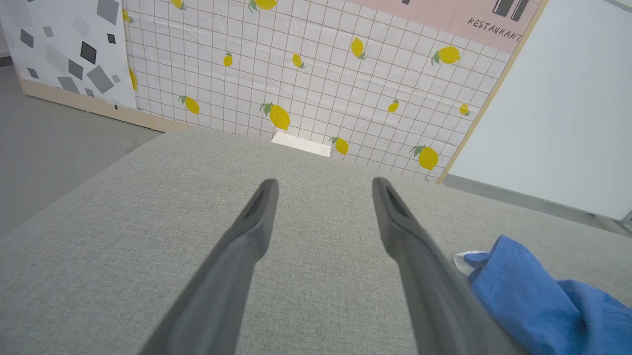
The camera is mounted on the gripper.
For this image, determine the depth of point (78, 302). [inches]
That's 6.3 inches.
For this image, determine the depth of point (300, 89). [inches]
That's 32.7 inches.
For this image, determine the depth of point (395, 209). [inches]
That's 3.5 inches.
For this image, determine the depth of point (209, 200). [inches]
That's 10.6 inches.
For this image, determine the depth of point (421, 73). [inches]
That's 30.2 inches.
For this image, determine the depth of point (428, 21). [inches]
That's 27.3 inches.
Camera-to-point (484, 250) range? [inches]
About 11.5 inches from the camera.
